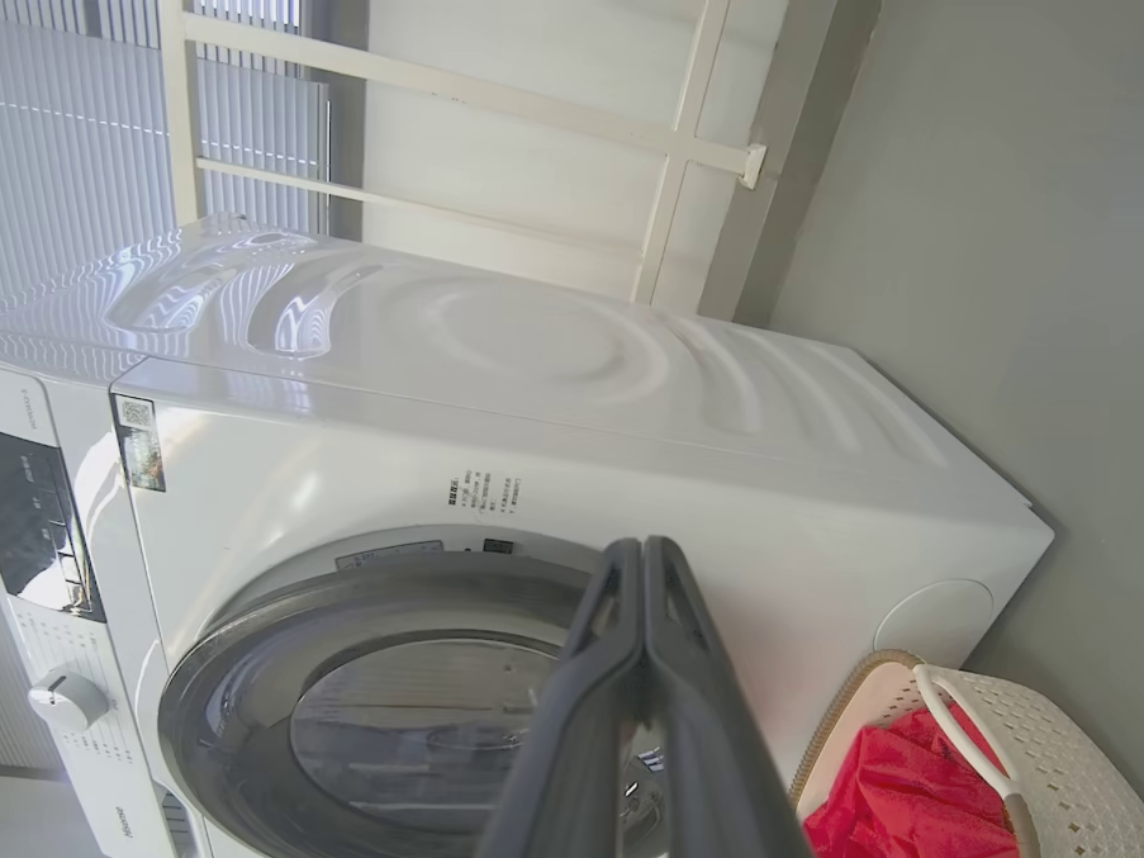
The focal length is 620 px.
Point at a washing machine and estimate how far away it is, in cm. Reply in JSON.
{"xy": [311, 445], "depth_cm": 37.8}
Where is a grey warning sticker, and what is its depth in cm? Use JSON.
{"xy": [136, 409], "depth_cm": 36.4}
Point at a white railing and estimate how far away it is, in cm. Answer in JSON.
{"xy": [497, 96], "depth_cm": 94.5}
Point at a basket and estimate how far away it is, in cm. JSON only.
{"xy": [1076, 813], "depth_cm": 36.1}
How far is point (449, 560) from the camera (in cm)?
39.7
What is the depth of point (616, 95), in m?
1.01
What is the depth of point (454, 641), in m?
0.45
